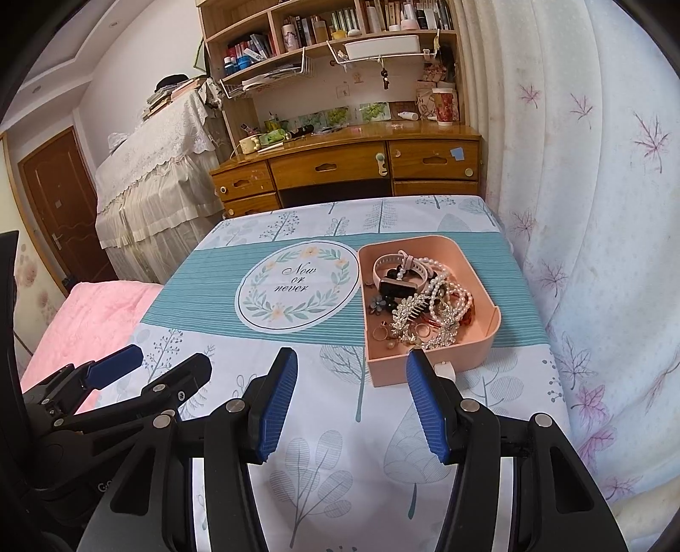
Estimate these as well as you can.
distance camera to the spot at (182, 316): 0.379 meters
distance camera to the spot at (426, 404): 0.088 meters
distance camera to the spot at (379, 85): 1.055 meters
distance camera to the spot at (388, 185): 0.944 meters
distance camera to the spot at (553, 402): 0.180 meters
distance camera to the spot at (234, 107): 1.063 meters
